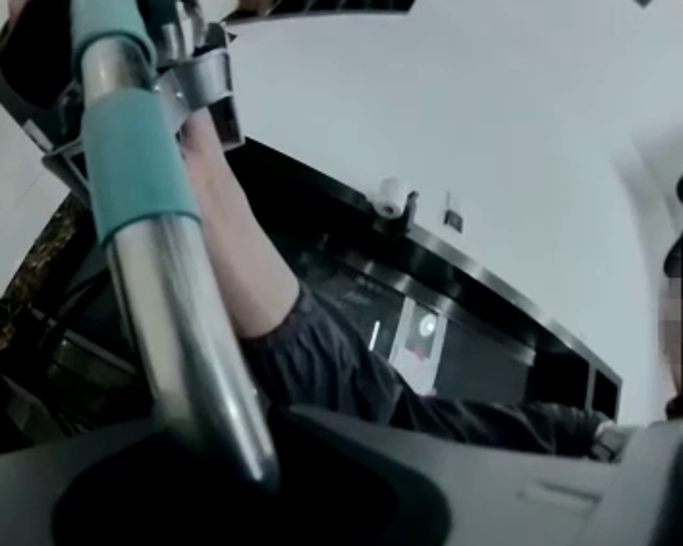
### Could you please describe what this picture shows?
A wide-angle, tilted view shows a shiny metal tube with teal bands in front of a person's arm in a dark sleeve, with a dark counter-like surface and a pale wall behind.

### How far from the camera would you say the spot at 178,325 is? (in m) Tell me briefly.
0.070 metres or so.

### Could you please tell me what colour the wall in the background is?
The wall is a pale, whitish grey.

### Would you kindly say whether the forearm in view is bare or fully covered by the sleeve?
Partly bare, below the dark sleeve

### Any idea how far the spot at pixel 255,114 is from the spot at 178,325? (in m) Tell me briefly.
Close to 1.082 metres.

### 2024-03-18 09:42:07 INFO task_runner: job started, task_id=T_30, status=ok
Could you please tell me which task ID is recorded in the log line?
T_30

